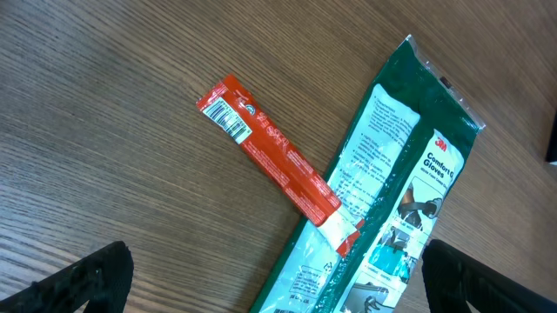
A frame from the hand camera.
Query: How does the arm need to move the fingertips, in the gripper frame, to reach the red stick packet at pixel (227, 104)? Reply in plain English.
Result: 3.5 cm to the left, 1.9 cm up and 11.8 cm forward to reach the red stick packet.
